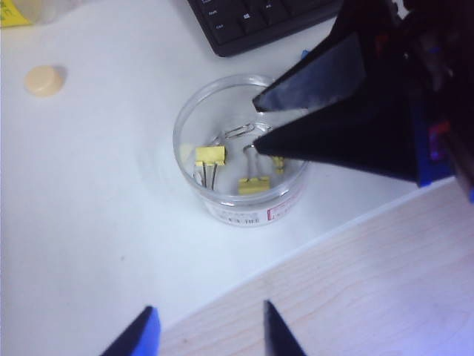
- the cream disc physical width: 33 mm.
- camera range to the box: 245 mm.
